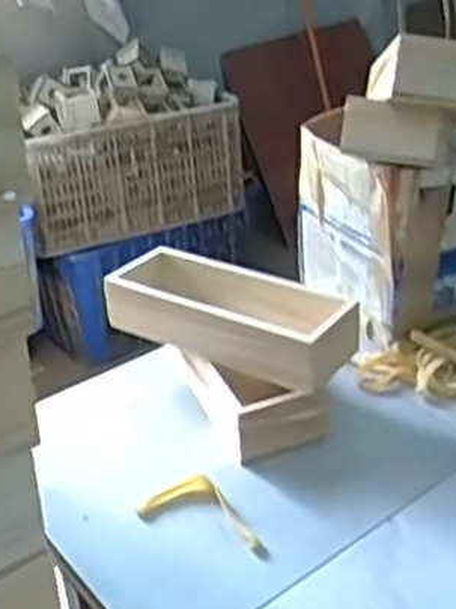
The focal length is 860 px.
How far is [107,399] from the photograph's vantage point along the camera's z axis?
3.508 ft

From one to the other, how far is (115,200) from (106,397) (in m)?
1.159

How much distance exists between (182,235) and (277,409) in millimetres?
1478

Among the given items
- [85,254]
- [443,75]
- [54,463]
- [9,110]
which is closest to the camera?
[9,110]

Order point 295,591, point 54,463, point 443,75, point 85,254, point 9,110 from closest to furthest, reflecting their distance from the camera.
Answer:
point 9,110, point 295,591, point 443,75, point 54,463, point 85,254

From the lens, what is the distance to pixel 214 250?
239.5 cm

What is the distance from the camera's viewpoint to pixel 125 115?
2095 mm

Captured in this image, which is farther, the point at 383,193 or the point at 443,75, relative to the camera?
the point at 383,193

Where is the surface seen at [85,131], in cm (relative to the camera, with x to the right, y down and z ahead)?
(-34.8, -42.0, 207.1)

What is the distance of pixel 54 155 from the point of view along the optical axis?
2064 millimetres

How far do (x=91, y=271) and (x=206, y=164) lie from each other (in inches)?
16.08

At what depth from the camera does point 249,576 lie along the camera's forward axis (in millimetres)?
766

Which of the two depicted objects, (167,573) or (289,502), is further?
(289,502)

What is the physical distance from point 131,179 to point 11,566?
1792mm

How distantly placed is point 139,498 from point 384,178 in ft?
1.399

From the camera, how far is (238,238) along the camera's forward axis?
246.1 cm

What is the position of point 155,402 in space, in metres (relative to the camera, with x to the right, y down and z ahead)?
(-0.084, 0.112, 1.023)

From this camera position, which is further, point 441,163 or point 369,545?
point 441,163

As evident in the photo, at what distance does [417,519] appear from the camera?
81.0 centimetres

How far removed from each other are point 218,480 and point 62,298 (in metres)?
1.486

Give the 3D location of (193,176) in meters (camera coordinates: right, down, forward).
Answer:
(-0.090, -0.333, 2.223)

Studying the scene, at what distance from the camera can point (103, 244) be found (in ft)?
7.248

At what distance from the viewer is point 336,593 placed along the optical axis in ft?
2.455
